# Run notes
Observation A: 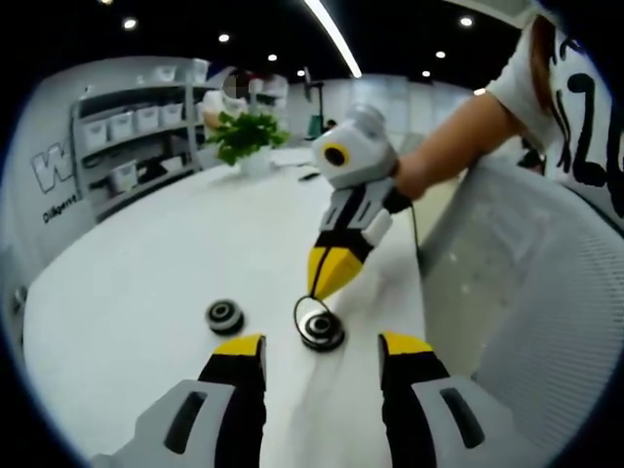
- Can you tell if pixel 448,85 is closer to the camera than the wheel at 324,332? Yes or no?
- no
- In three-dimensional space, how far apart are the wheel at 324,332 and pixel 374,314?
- about 2.7 inches
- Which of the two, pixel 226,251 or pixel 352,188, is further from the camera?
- pixel 226,251
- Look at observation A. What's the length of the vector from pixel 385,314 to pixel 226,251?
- about 10.7 inches
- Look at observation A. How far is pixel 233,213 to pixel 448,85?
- about 230.1 inches
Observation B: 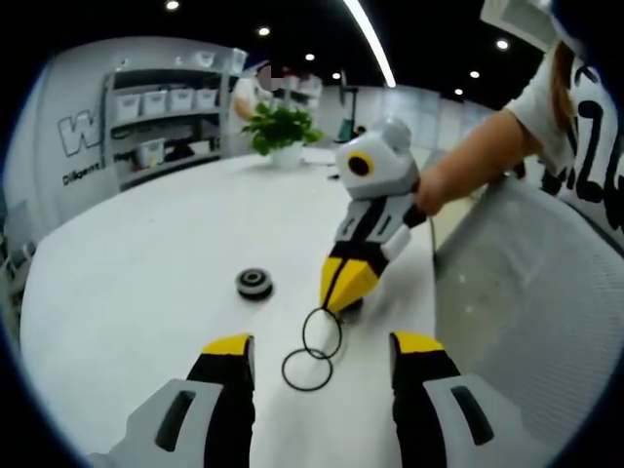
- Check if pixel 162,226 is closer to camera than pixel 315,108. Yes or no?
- yes
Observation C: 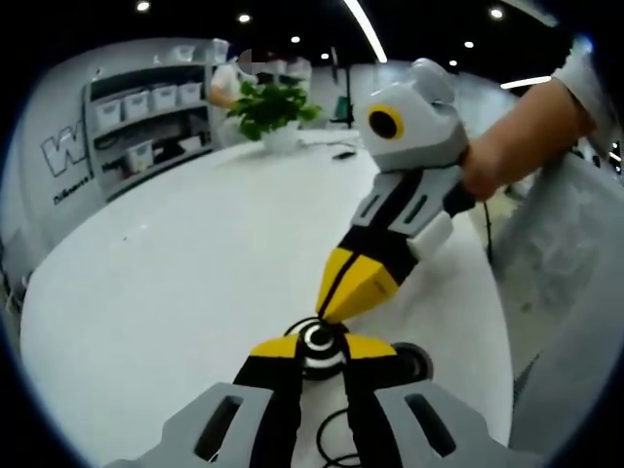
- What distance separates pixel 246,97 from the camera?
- about 24.8 inches
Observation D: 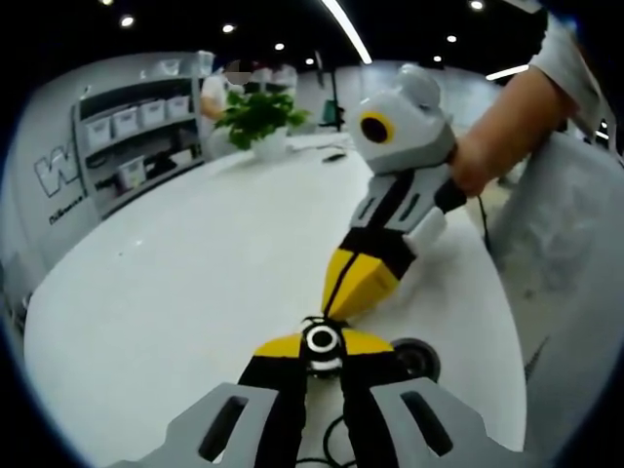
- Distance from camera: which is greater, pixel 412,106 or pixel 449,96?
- pixel 449,96
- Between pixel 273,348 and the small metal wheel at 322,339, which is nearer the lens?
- pixel 273,348
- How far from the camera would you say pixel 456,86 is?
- about 119.0 inches
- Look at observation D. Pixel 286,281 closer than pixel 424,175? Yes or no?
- no
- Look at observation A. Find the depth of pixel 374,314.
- about 8.4 inches
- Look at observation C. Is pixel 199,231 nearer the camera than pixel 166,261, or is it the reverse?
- pixel 166,261
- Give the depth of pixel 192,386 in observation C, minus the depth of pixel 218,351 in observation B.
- 0.9 inches
